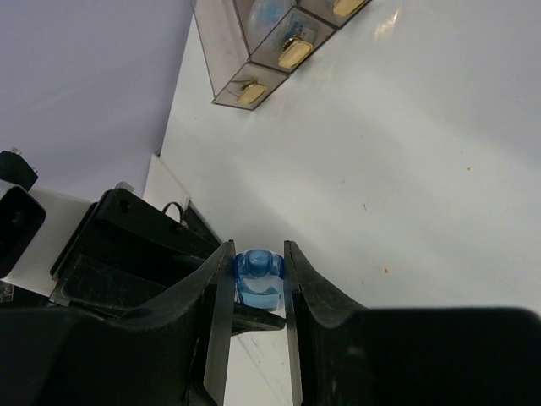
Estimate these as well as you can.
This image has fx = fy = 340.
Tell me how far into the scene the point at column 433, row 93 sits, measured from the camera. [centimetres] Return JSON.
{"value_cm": 27.9}
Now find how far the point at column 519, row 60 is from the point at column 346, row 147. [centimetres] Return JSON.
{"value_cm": 15.5}
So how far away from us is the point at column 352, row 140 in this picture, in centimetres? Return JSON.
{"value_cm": 33.9}
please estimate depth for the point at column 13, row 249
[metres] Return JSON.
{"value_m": 0.172}
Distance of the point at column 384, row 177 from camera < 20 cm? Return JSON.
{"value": false}
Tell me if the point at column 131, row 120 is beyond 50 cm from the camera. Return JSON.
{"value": true}
